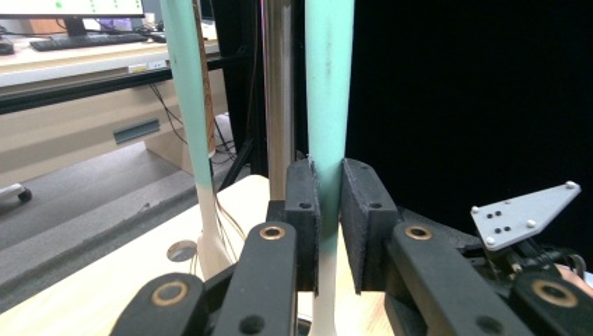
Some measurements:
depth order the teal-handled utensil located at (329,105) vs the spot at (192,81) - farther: the spot at (192,81)
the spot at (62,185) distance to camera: 163.9 cm
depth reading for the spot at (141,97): 135.5 cm
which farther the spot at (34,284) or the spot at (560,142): the spot at (34,284)
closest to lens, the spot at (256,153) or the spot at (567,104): the spot at (567,104)
